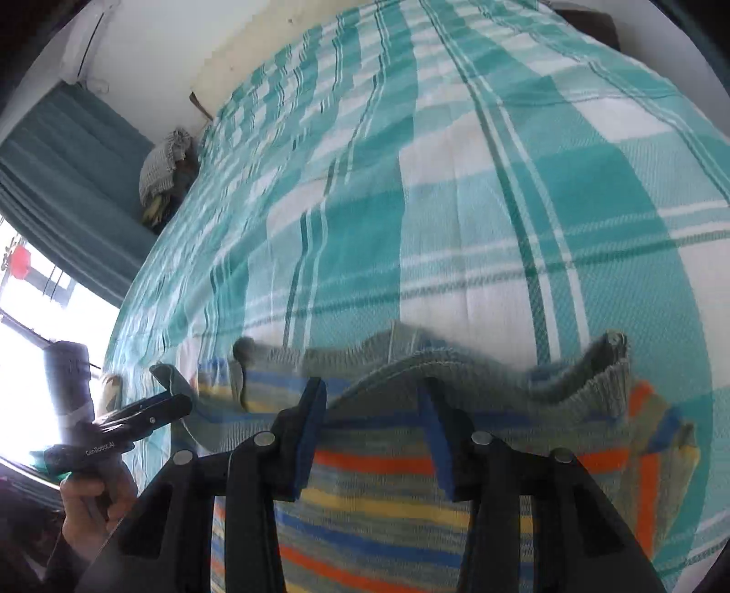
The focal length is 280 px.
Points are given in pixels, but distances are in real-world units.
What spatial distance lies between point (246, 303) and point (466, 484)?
24.2cm

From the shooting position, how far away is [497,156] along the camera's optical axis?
0.16m

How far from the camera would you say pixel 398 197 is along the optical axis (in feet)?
0.63

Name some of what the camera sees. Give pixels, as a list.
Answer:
- pillow (255, 41)
- bright window (27, 319)
- air conditioner (91, 41)

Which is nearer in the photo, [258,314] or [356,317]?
[356,317]

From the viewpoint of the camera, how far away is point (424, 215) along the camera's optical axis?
0.17 meters

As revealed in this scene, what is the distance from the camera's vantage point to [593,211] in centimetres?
10.7

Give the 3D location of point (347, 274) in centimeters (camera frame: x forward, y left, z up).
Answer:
(18.9, 1.5, 2.6)

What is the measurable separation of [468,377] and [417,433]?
1.41 inches

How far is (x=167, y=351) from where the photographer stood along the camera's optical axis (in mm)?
360

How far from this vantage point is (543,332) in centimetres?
10.8

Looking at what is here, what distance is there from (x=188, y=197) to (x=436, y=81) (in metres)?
1.37

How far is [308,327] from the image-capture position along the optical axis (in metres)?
0.19

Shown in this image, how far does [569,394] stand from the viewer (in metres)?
0.09

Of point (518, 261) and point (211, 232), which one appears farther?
point (211, 232)

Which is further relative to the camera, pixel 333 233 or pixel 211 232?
pixel 211 232

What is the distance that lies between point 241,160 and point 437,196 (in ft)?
2.65

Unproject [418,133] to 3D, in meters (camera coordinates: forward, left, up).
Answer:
(0.225, -0.047, 0.171)
